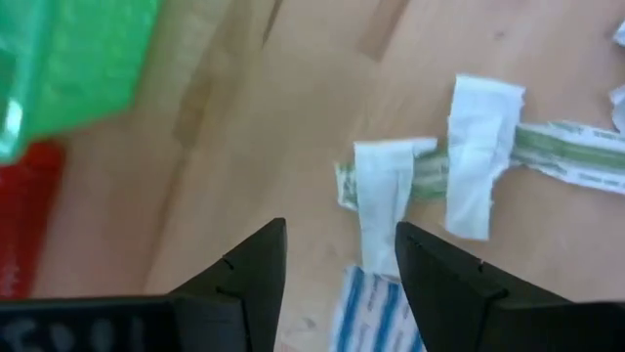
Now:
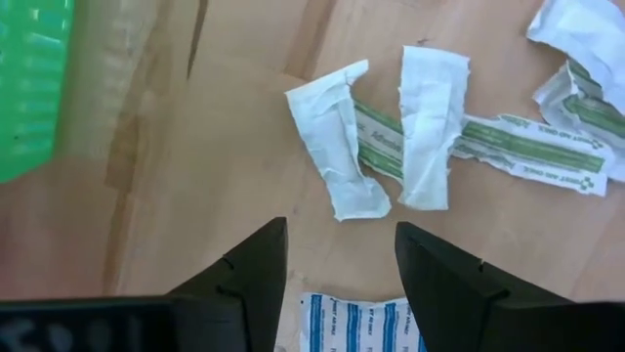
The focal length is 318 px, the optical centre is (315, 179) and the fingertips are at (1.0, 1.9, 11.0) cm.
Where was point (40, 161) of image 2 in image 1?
[118, 106]
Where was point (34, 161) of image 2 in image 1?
[113, 103]
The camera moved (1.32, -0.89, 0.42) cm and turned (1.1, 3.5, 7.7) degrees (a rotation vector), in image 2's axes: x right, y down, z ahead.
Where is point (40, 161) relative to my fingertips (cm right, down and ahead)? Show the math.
In image 1: (118, 106)
Lens distortion: small
With the camera's turn undone = (118, 106) rotated by (-1.1, -3.5, -7.7) degrees = (83, 139)
Parallax in x = 83 − 40 = 43 px
Pixels from centre = 83 − 315 = -232 px
Depth = (focal length × move right − pixels from centre × move ahead) / parallax = (318 × 1.32 − (-232) × 0.42) / 43 = (419.76 − (-97.44)) / 43 = 517.2 / 43 = 12.0 cm
Right of the camera = (x − centre x) × depth / focal length = (40 − 315) × 12.0 / 318 = -10.4 cm
Down from the camera = (y − centre y) × depth / focal length = (161 − 179) × 12.0 / 318 = -0.7 cm
From the fingertips = (right, down, depth) − fingertips = (-10.4, -0.7, 12.0) − (1.0, 1.9, 11.0) = (-11.4, -2.6, 1.0) cm
Between the fingers? no
